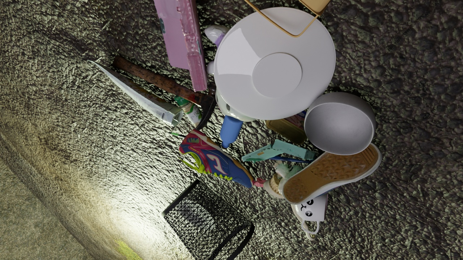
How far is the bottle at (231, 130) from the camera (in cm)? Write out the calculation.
Edges: (234, 118), (223, 148)
Actual span ~ 8.3 cm
Apparent span = sqrt((234 - 223)**2 + (148 - 118)**2) = 32 px
Focal length ~ 330 px
Distance = focal length * actual span / apparent span = 330 * 8.3 / 32 = 85.6 cm
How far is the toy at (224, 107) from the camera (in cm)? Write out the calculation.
Edges: (212, 25), (240, 120)
Actual span ~ 21.2 cm
Apparent span = sqrt((240 - 212)**2 + (120 - 25)**2) = 99 px
Distance = focal length * actual span / apparent span = 330 * 21.2 / 99 = 70.7 cm
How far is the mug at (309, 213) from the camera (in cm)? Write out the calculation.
Edges: (315, 197), (315, 233)
Actual span ~ 9.4 cm
Apparent span = 233 - 197 = 36 px
Distance = focal length * actual span / apparent span = 330 * 9.4 / 36 = 86.2 cm
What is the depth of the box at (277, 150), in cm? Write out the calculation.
Edges: (241, 157), (315, 154)
Actual span ~ 16.2 cm
Apparent span = sqrt((315 - 241)**2 + (157 - 154)**2) = 74 px
Distance = focal length * actual span / apparent span = 330 * 16.2 / 74 = 72.2 cm
